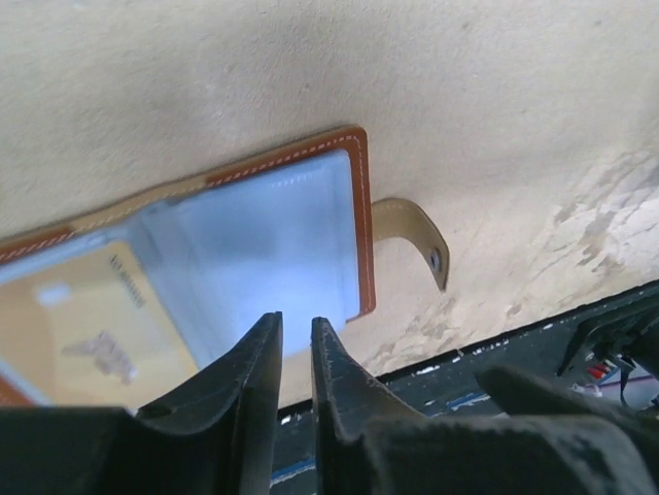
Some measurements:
> Please give distance of the spot at (51, 375) from the yellow card at (73, 330). Reply in plain English.
The 3D distance between the spot at (51, 375) and the yellow card at (73, 330) comes to 2.4 centimetres.
> Depth reading at the spot at (296, 27)? Reply in plain English.
The estimated depth of the spot at (296, 27) from the camera is 13.1 centimetres.
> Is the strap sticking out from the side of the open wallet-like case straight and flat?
No, it's curved.
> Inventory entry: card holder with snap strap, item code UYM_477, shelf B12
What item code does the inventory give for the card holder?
UYM_477
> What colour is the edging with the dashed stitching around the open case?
The stitched edging is brown.
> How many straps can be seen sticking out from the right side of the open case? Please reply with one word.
One
